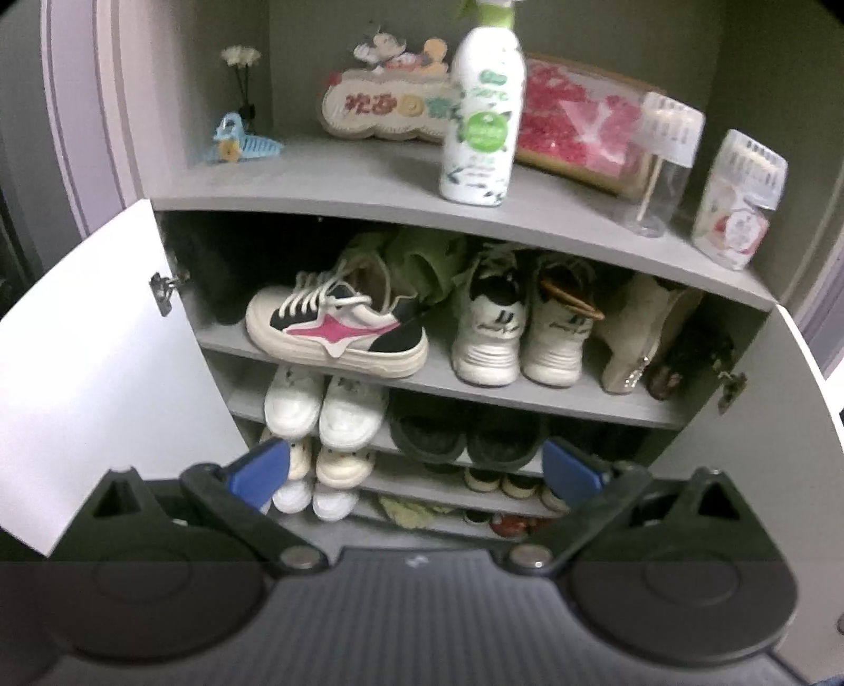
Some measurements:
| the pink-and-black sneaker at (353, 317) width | 0.135 m |
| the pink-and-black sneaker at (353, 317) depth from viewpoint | 0.434 m |
